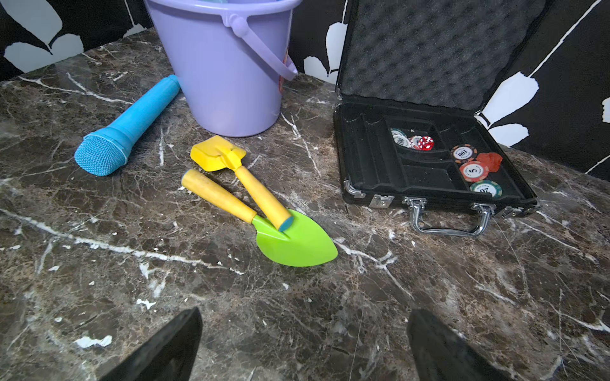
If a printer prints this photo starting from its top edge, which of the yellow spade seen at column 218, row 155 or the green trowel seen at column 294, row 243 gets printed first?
The yellow spade.
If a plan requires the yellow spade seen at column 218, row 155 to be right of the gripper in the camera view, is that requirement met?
No.
